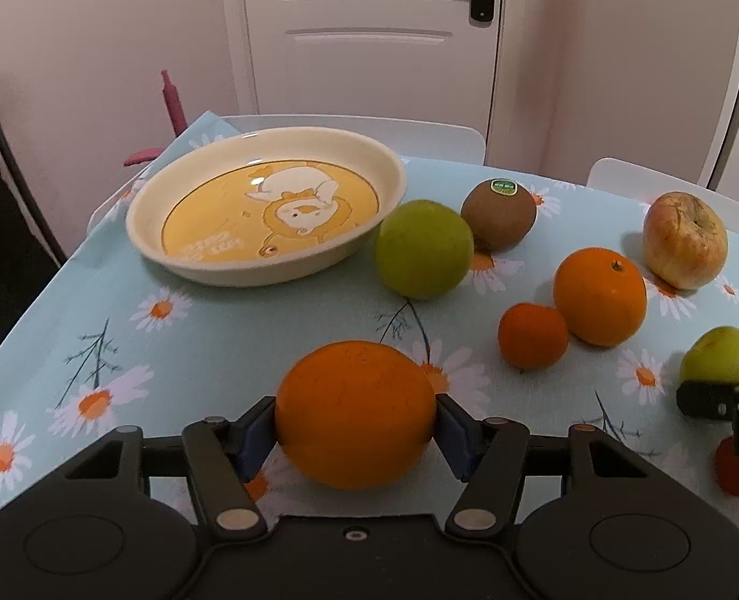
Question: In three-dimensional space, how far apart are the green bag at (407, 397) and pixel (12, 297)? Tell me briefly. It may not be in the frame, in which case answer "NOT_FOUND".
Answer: NOT_FOUND

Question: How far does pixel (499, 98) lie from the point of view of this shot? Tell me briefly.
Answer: In camera coordinates, pixel (499, 98) has a depth of 1041 millimetres.

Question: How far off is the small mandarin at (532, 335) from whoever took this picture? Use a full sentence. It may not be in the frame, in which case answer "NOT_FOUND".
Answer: Seen from the camera, the small mandarin at (532, 335) lies at a depth of 175 millimetres.

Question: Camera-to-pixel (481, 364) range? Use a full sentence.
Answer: In this image, the depth of pixel (481, 364) is roughly 196 millimetres.

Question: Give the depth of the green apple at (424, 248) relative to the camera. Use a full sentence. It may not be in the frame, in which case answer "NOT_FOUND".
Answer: In camera coordinates, the green apple at (424, 248) has a depth of 198 millimetres.

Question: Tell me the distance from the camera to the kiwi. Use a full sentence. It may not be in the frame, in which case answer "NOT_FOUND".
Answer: Along the camera's viewing axis, the kiwi is 243 millimetres out.

